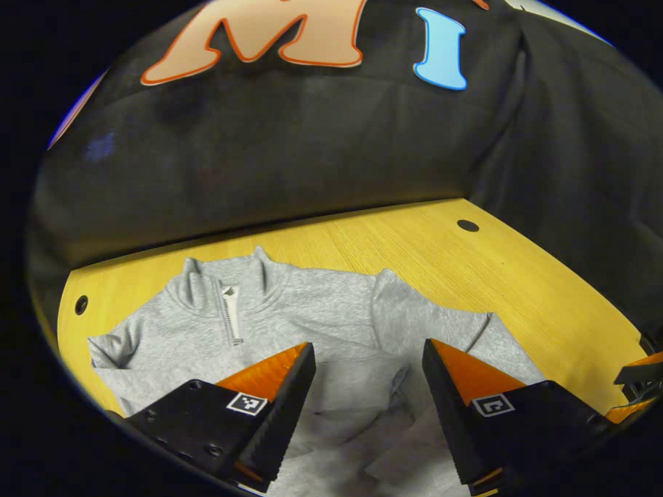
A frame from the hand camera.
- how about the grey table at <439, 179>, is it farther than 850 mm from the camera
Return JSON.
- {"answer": null}
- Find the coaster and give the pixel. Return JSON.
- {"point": null}
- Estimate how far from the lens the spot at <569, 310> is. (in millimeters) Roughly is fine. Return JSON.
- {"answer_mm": 214}
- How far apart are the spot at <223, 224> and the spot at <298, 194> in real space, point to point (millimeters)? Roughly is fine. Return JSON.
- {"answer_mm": 137}
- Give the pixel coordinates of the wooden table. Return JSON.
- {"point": [417, 244]}
